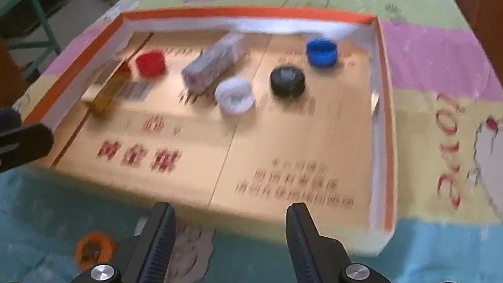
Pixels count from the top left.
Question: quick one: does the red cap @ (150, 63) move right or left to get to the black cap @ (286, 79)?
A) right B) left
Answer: A

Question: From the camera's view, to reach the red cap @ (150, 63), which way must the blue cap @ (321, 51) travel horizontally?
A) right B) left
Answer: B

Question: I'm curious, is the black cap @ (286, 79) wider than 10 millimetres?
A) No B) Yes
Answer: B

